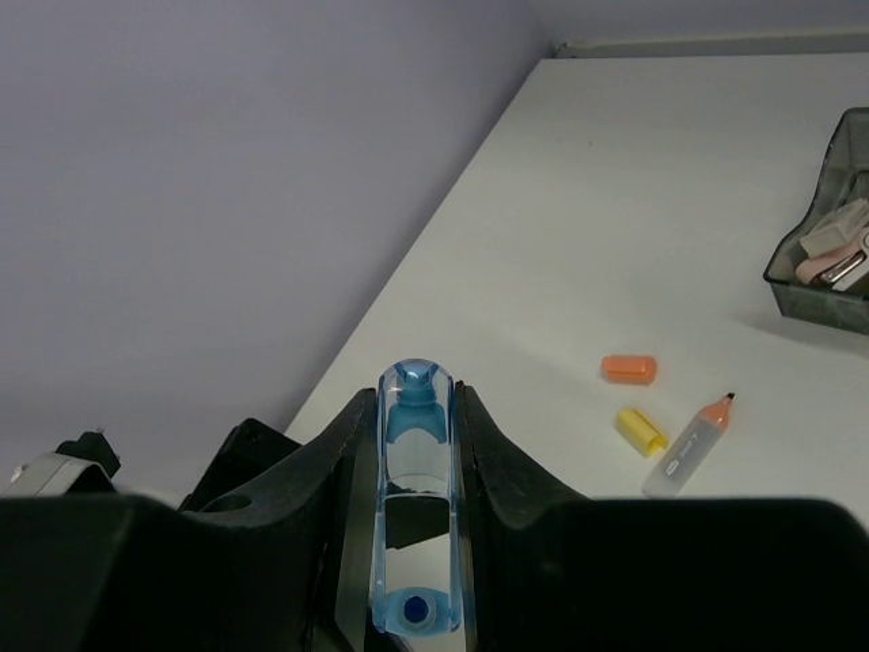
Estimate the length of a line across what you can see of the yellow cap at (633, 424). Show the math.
Physical span ≈ 4.1 cm
Opposite edges: (620, 411), (657, 449)
Span in the image = sqrt((657 - 620)^2 + (449 - 411)^2) = 53 px
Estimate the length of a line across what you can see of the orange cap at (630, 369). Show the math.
Physical span ≈ 4.6 cm
Opposite edges: (602, 369), (656, 369)
Span in the image = 656 - 602 = 54 px
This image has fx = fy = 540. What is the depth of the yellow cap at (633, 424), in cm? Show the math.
Distance from the camera = focal length * physical span / span in the image = 540 * 4.1 / 53 = 41.8 cm
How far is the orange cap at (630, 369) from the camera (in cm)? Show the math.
Distance from the camera = focal length * physical span / span in the image = 540 * 4.6 / 54 = 46.0 cm
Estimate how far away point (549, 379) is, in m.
0.532
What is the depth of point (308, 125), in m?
0.633
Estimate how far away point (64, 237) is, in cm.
52.6
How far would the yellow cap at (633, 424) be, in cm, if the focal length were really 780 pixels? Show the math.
Distance from the camera = focal length * physical span / span in the image = 780 * 4.1 / 53 = 60.3 cm
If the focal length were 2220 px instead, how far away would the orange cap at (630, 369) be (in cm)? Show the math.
Distance from the camera = focal length * physical span / span in the image = 2220 * 4.6 / 54 = 189.1 cm
